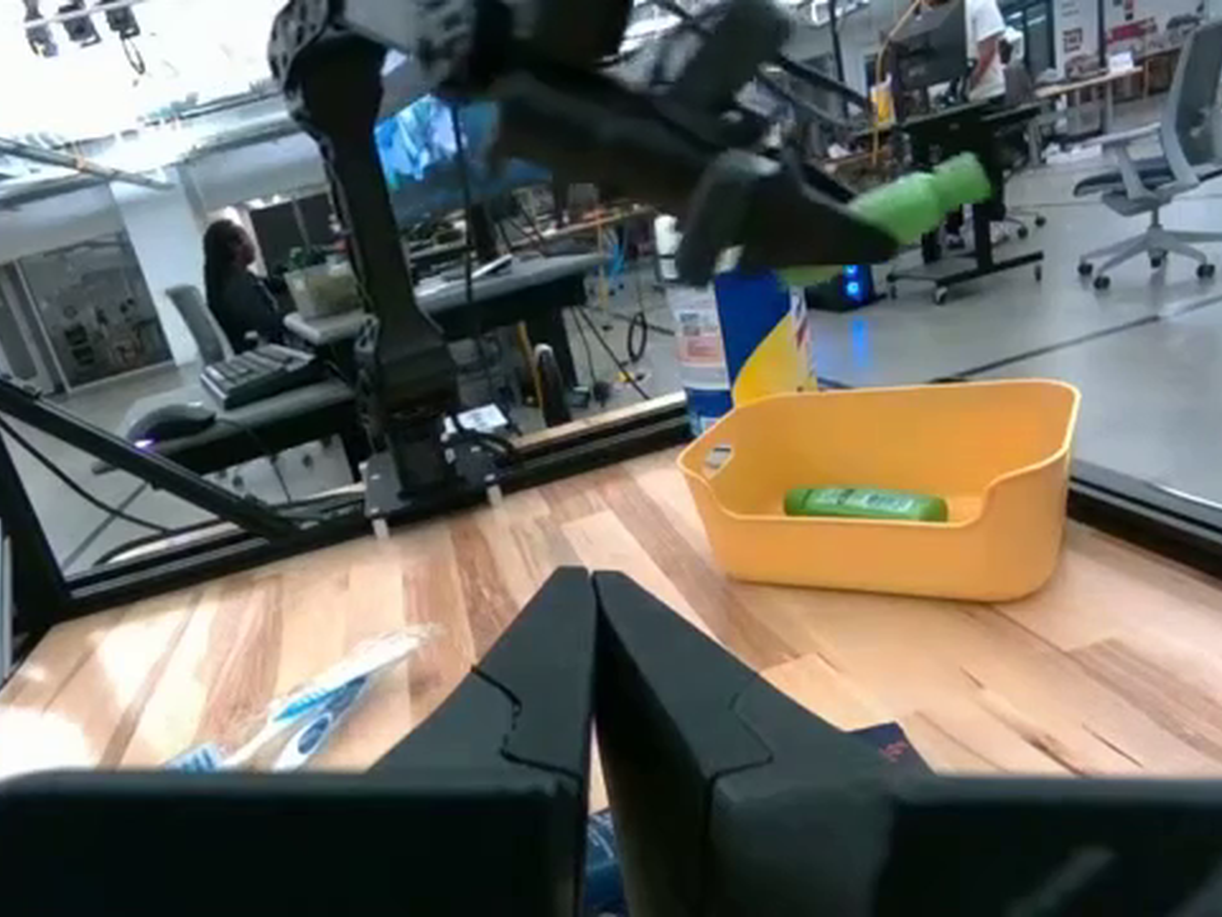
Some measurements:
**How about the yellow bin, does it exceed 30 centimetres across?
(A) Yes
(B) No**
(B)

**How far does the yellow bin lie from the point of view of this shot?
(A) 35.1 centimetres
(B) 76.6 centimetres
(C) 51.8 centimetres**
(C)

**Can you tell how far the small green bottle @ (905,205) is from the camera?
(A) 19.1 centimetres
(B) 41.0 centimetres
(C) 8.9 centimetres**
(B)

